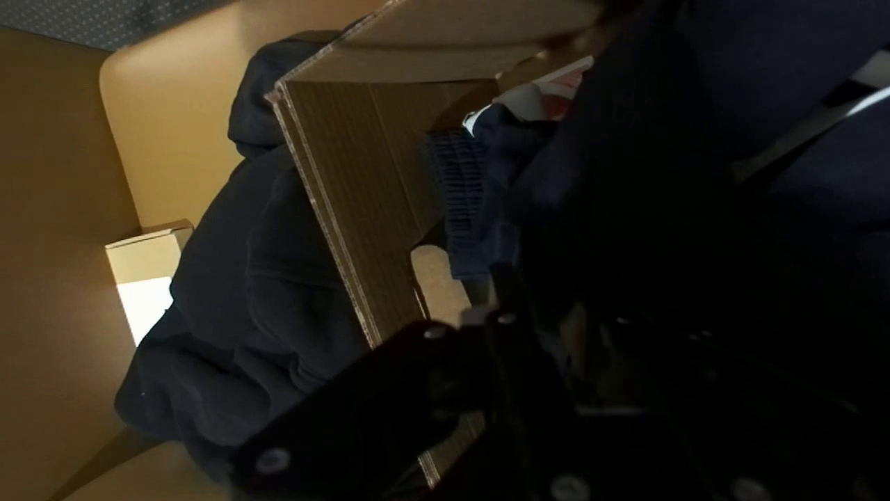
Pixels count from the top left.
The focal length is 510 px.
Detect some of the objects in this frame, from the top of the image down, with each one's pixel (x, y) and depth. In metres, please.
1. cardboard box: [355, 117], 0.285 m
2. cardboard box: [143, 266], 0.619 m
3. dark navy clothing: [261, 315], 0.354 m

